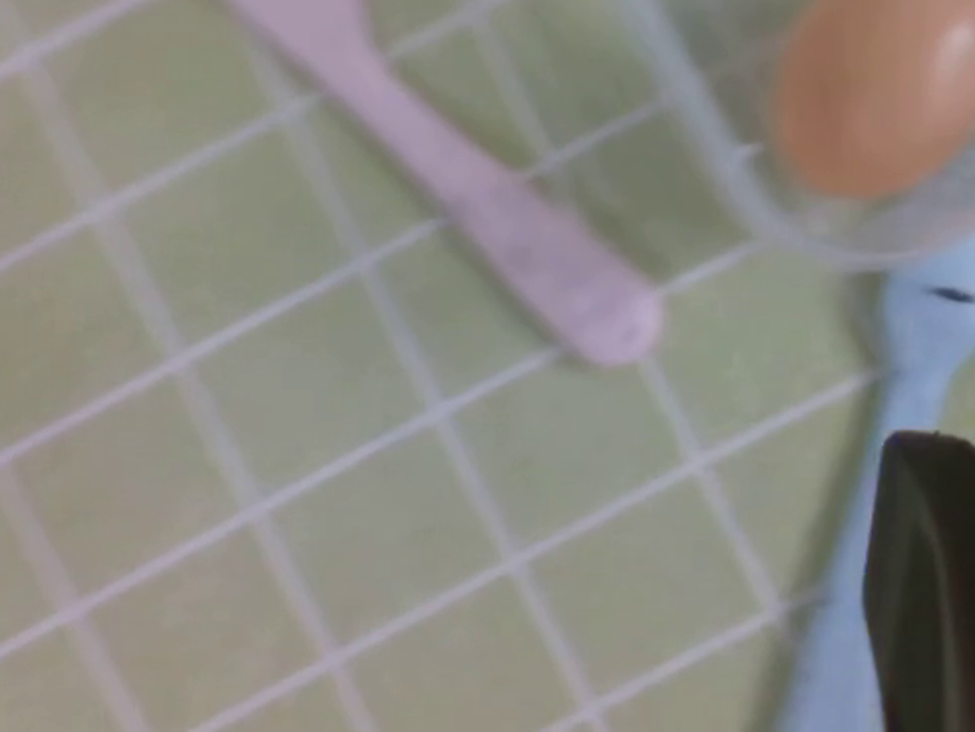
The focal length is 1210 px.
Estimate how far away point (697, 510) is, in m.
0.282
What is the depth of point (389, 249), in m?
0.283
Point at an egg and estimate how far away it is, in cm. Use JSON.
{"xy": [890, 66], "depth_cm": 23.0}
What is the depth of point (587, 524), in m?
0.283
